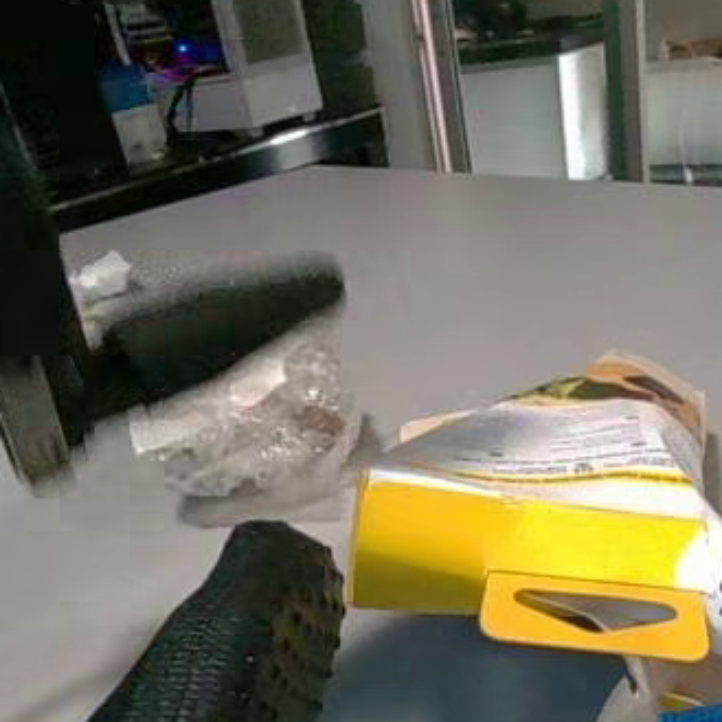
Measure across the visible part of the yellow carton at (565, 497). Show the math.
Real span: about 8.2 cm
Endpoints: (364, 475), (713, 514)
Apparent span = sqrt((713 - 364)^2 + (514 - 475)^2) = 351 px
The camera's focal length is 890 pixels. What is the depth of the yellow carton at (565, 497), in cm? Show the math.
Distance = focal length * real span / apparent span = 890 * 8.2 / 351 = 20.8 cm
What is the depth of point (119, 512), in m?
0.361
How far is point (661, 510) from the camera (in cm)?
20.5
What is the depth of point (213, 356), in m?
0.194
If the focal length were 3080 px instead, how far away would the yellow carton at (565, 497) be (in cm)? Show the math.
Distance = focal length * real span / apparent span = 3080 * 8.2 / 351 = 72.0 cm
